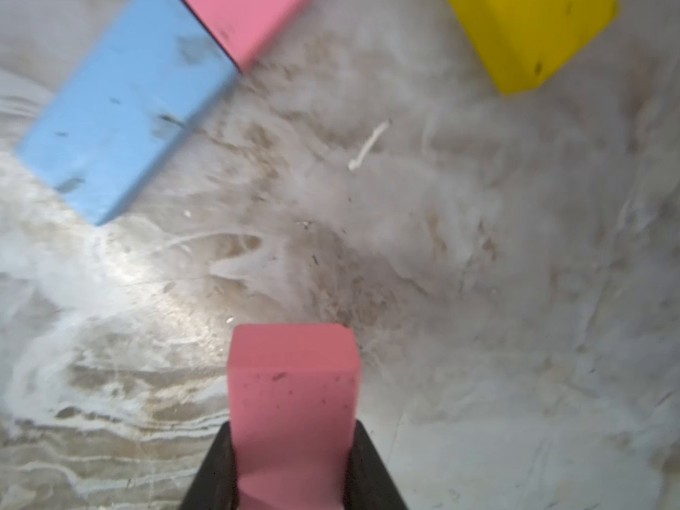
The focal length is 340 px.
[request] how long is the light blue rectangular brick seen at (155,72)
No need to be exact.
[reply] approximately 6 centimetres
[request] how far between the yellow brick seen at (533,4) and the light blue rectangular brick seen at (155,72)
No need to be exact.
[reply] approximately 11 centimetres
